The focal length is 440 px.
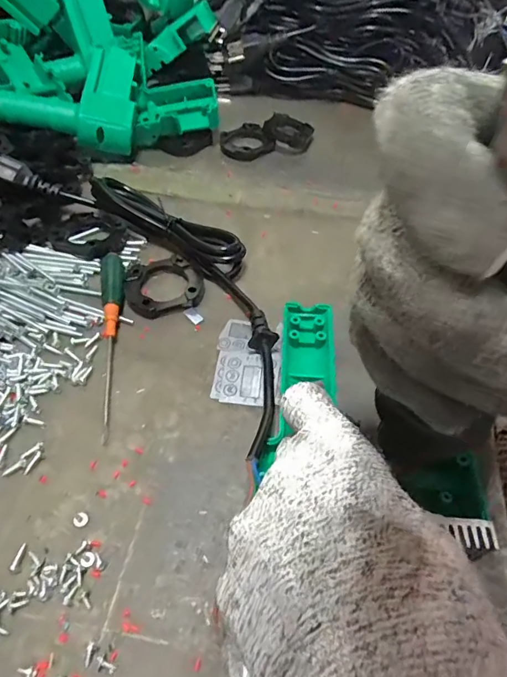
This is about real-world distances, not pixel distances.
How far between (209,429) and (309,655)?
0.165m

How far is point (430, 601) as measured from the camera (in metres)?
0.114

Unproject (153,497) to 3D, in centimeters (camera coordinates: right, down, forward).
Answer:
(-5.6, 8.9, 24.6)

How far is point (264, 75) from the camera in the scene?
21.17 inches

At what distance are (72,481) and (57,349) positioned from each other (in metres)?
0.097

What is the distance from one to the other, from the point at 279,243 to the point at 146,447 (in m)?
0.208

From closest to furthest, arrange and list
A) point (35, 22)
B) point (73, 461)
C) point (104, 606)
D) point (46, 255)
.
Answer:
point (104, 606)
point (73, 461)
point (46, 255)
point (35, 22)

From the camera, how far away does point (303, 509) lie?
13.8 cm

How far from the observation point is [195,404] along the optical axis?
282mm

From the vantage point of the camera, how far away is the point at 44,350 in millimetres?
301

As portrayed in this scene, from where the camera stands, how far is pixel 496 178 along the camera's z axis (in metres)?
0.087

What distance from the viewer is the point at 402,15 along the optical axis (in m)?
0.484

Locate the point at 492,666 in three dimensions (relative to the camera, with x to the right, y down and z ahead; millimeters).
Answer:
(57, 79, 106)

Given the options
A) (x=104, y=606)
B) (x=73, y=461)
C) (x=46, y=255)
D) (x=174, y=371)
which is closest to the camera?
(x=104, y=606)

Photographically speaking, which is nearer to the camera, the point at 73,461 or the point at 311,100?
the point at 73,461

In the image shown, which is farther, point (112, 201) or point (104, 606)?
point (112, 201)

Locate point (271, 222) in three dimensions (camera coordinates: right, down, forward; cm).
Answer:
(1.6, -10.4, 39.5)

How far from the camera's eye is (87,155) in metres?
0.441

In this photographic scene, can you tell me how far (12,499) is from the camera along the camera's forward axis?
24.1cm

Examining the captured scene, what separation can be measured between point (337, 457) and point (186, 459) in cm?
13.7

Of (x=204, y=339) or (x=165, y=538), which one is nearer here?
(x=165, y=538)

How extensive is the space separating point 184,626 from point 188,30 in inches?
24.02

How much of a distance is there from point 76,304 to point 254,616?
258 mm
